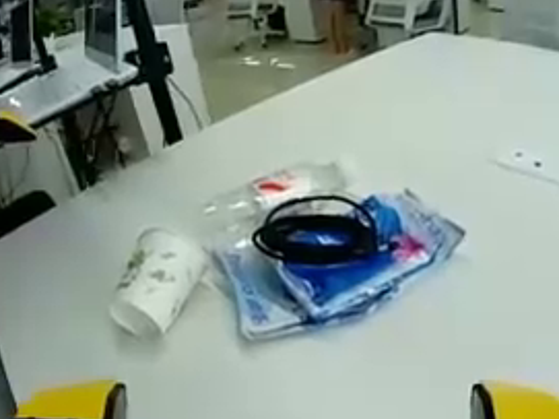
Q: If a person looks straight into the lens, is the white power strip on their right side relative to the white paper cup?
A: no
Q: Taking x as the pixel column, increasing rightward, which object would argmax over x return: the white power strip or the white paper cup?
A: the white power strip
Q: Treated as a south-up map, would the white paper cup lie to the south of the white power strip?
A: no
